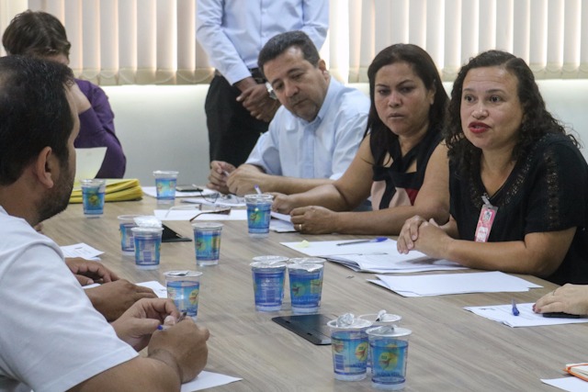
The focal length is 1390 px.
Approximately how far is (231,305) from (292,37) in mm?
3293

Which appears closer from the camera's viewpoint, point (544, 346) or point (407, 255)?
point (544, 346)

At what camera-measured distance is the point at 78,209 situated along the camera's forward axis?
5.33 m

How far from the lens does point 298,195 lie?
5248mm

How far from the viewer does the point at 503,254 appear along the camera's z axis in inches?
142

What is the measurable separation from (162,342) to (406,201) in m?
2.77

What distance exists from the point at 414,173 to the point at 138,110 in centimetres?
385

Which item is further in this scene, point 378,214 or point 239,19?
point 239,19

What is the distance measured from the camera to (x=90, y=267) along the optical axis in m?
3.33

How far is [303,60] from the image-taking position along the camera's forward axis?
20.2ft

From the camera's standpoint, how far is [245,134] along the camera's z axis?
7.89m

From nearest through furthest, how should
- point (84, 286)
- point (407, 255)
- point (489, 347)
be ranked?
point (489, 347) < point (84, 286) < point (407, 255)

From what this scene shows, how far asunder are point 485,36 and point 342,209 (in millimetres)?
3958

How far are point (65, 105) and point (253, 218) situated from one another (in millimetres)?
2206

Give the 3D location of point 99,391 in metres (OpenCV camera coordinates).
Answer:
(-0.26, 0.26, 1.83)

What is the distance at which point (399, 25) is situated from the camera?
8.88 metres

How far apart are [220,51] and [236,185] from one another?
1.68m

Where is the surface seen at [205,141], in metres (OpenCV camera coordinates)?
(-0.55, -0.34, 8.71)

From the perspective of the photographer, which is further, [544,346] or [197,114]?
[197,114]

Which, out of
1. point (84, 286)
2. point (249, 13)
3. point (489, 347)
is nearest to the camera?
point (489, 347)

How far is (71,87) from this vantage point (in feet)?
7.49

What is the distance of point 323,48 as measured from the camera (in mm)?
8665

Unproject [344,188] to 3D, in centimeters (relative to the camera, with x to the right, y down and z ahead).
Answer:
(20, -3, 547)
